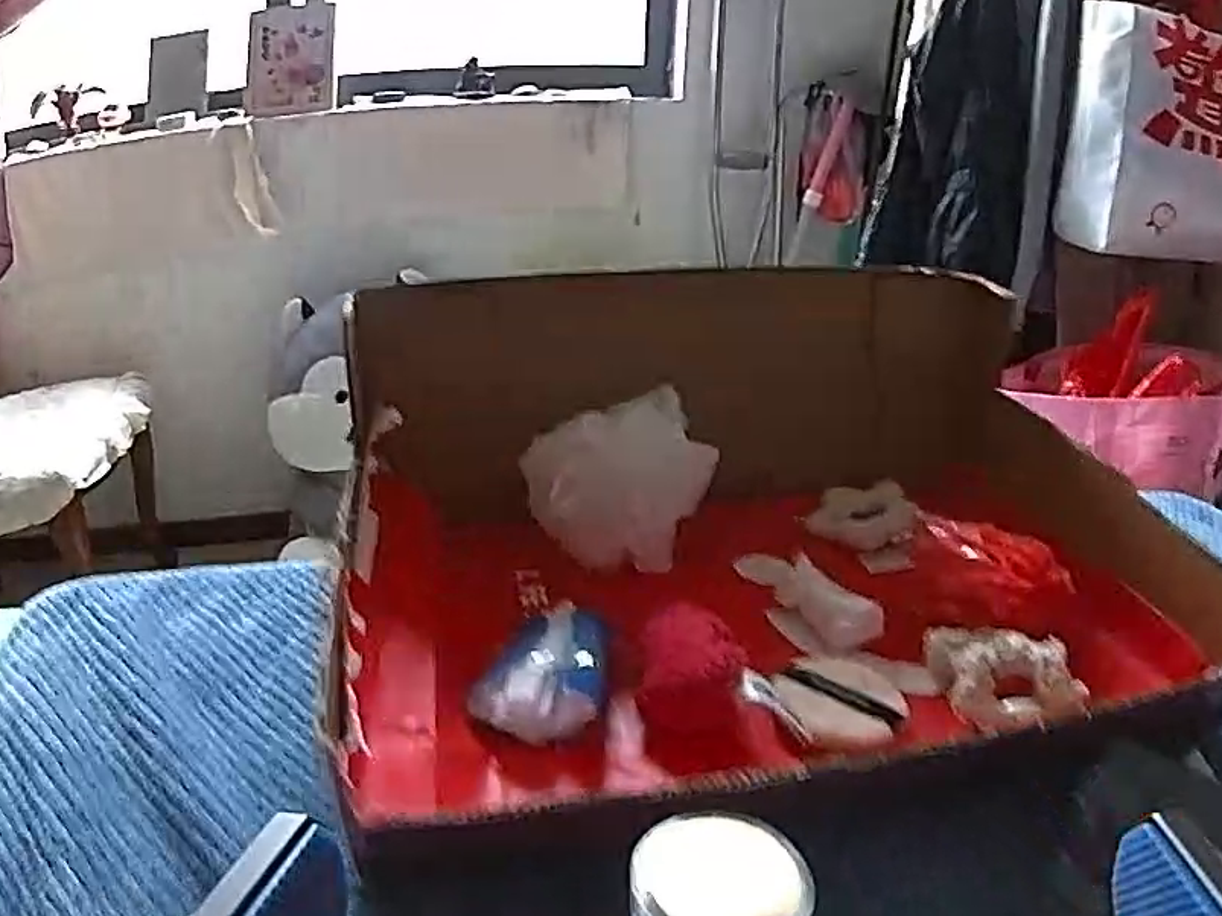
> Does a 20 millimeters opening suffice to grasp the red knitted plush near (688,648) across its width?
No
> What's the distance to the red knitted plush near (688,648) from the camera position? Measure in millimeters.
353 millimeters
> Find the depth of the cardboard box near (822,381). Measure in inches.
20.4 inches
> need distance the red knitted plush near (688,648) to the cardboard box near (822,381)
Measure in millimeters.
223 millimeters
